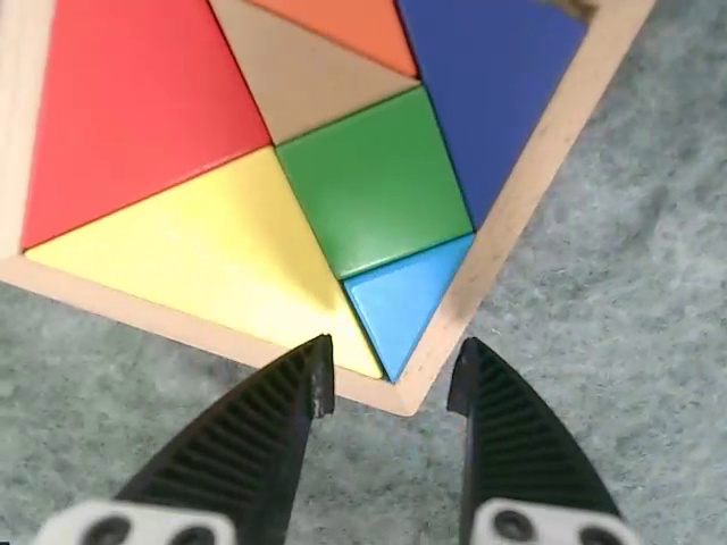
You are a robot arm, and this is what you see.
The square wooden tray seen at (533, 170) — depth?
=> 119 millimetres
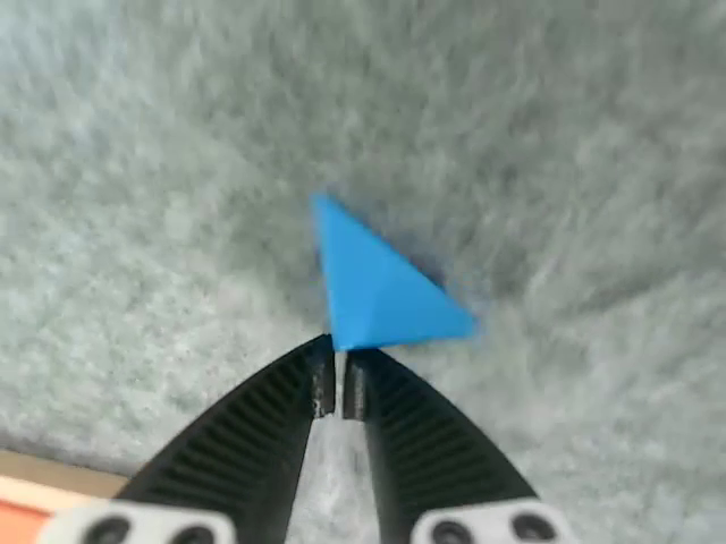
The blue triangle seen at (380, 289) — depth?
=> 113 millimetres
